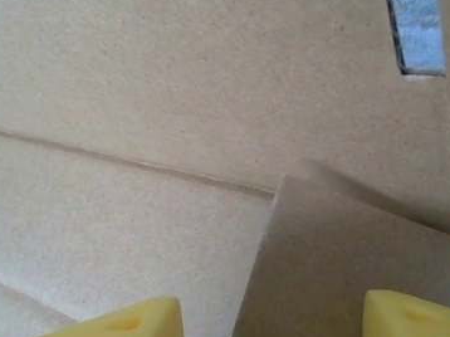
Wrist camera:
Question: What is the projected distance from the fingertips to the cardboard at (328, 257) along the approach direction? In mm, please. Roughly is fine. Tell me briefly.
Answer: Still 19 millimetres.

